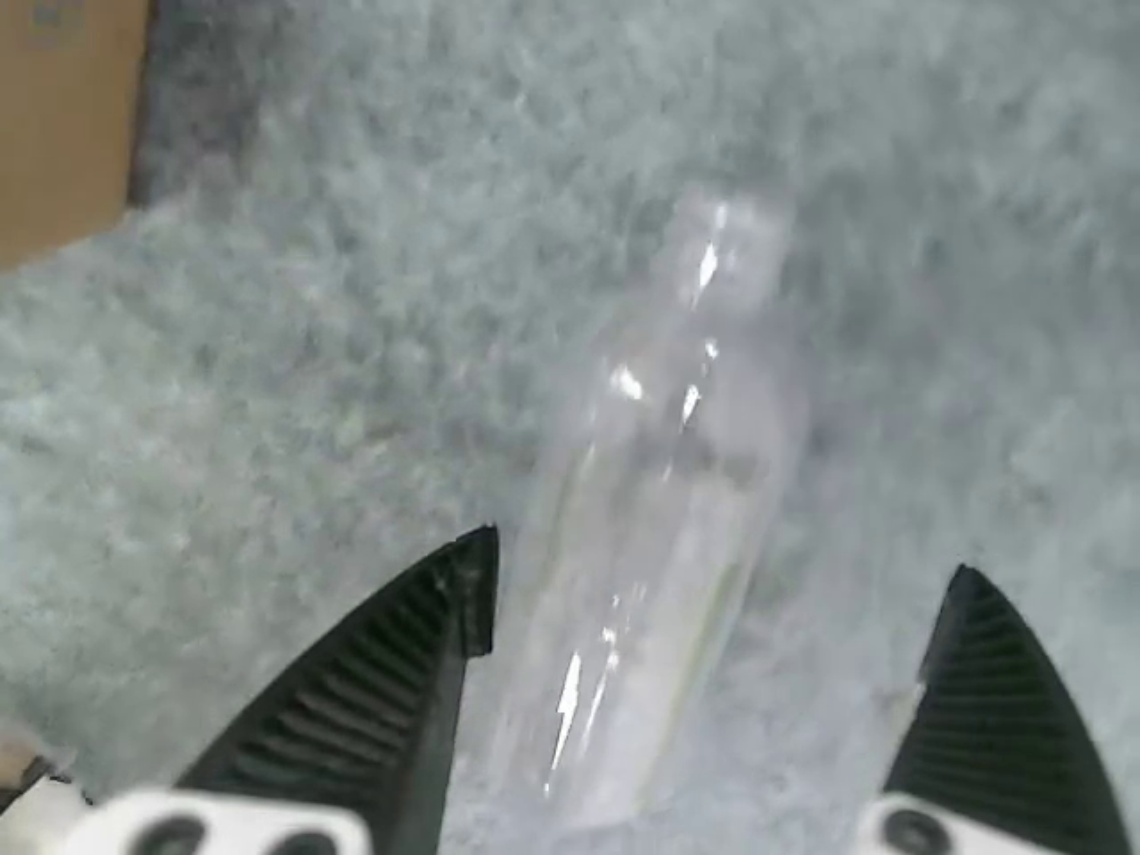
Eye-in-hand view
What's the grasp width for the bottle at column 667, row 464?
2 in
